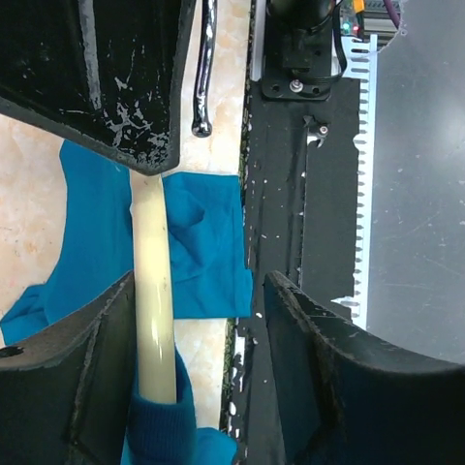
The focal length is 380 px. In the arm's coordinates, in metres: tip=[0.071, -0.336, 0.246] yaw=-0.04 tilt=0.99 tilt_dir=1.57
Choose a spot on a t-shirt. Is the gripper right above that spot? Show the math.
T-shirt: pixel (207, 242)
Spot straight below the gripper: (223, 278)
Error right in the image ≈ -0.014 m
Error up in the image ≈ 0.034 m
Image right, in the arm's axes = (cos(yaw), sin(yaw)) = (cos(-0.04), sin(-0.04)) = (0.999, -0.040)
Image up, in the arm's axes = (-sin(yaw), cos(yaw)) = (0.040, 0.999)
Move = error right × image right + error up × image up = -0.014 × (0.999, -0.040) + 0.034 × (0.040, 0.999) = (-0.013, 0.035) m
Target = tip + move = (0.071, -0.336) + (-0.013, 0.035) = (0.058, -0.301) m
Length of the move = √((-0.013)² + 0.035²) = 0.037 m
Lined up (within 0.02 m)? 0.037 ≥ 0.02, so no
